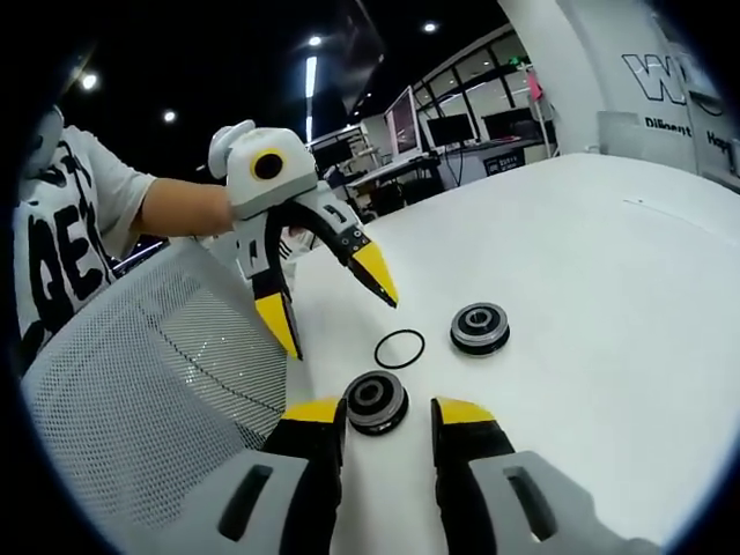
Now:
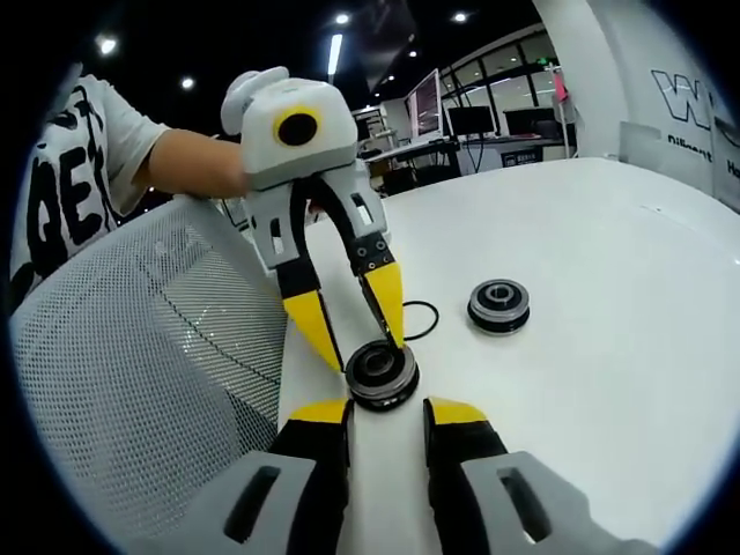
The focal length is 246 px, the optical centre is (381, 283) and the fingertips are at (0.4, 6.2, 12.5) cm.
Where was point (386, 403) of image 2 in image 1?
[380, 428]
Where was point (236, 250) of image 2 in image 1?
[228, 288]
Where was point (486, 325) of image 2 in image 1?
[468, 349]
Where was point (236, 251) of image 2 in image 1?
[228, 289]
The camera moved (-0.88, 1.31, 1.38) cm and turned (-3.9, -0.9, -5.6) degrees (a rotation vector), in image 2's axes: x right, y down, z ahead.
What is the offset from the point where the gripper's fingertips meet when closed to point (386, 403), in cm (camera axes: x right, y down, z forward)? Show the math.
Same point in image 1: (380, 428)
Lens distortion: too large to triangulate
Estimated depth ≈ 12.1 cm
Right of the camera ≈ 0.3 cm
Down from the camera ≈ 6.4 cm
From the fingertips = (right, down, depth) - fingertips = (0.3, 6.4, 12.1) - (0.4, 6.2, 12.5) = (-0.1, 0.2, -0.4) cm
Between the fingers? yes
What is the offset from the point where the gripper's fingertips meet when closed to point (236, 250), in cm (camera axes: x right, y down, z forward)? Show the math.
Same point in image 1: (228, 288)
Lens distortion: too large to triangulate
Estimated depth ≈ 25.6 cm
Right of the camera ≈ -17.4 cm
Down from the camera ≈ -4.0 cm
From the fingertips = (right, down, depth) - fingertips = (-17.4, -4.0, 25.6) - (0.4, 6.2, 12.5) = (-17.8, -10.2, 13.1) cm
Between the fingers? no
